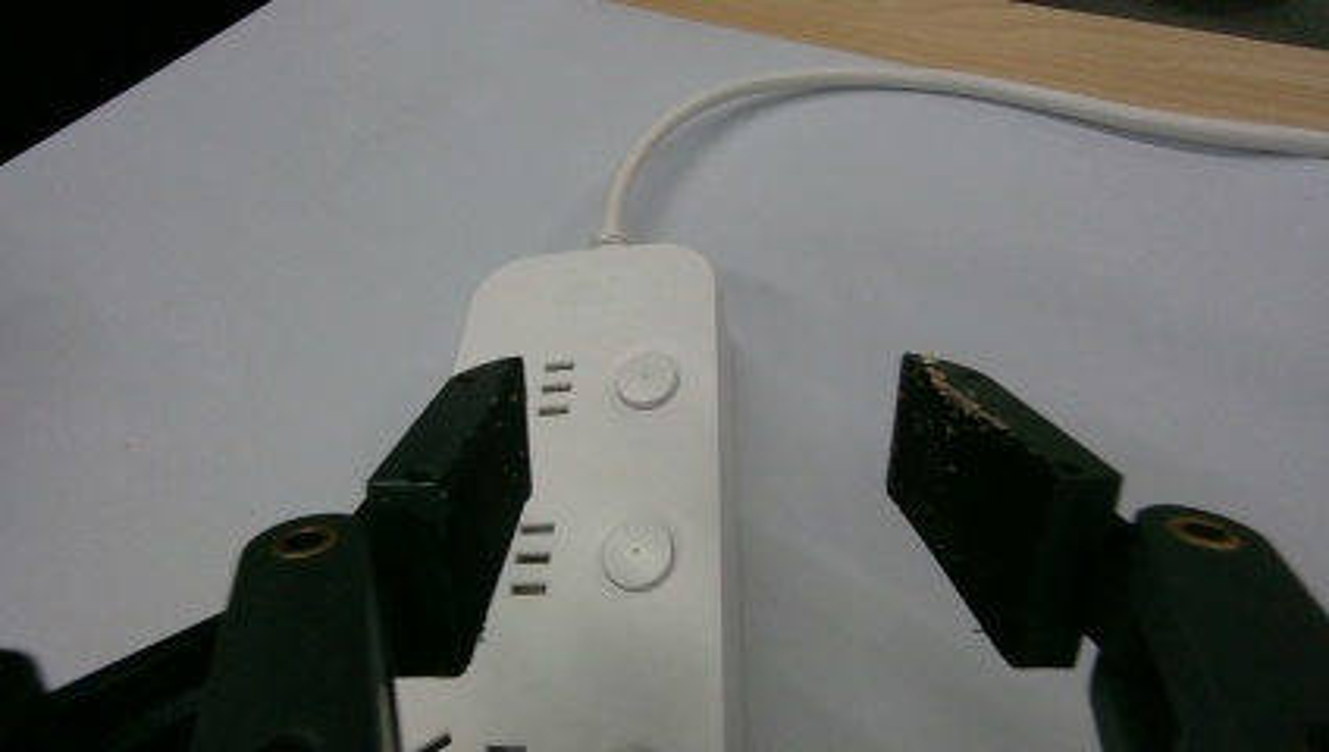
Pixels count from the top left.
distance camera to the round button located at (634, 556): 13cm
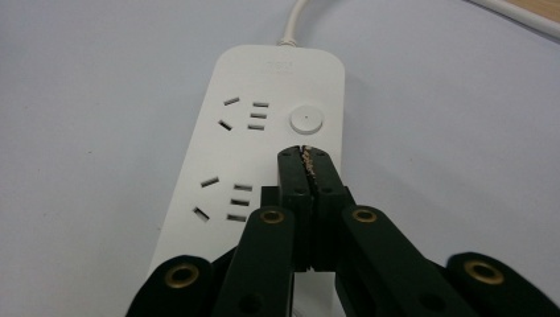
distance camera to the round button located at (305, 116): 13cm
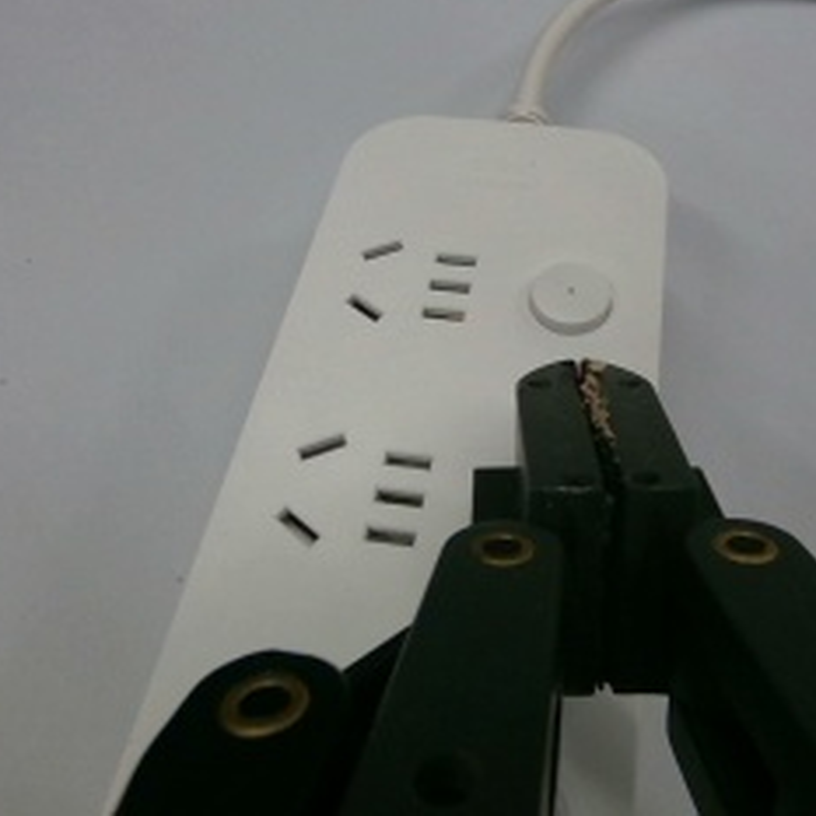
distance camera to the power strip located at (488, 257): 14cm
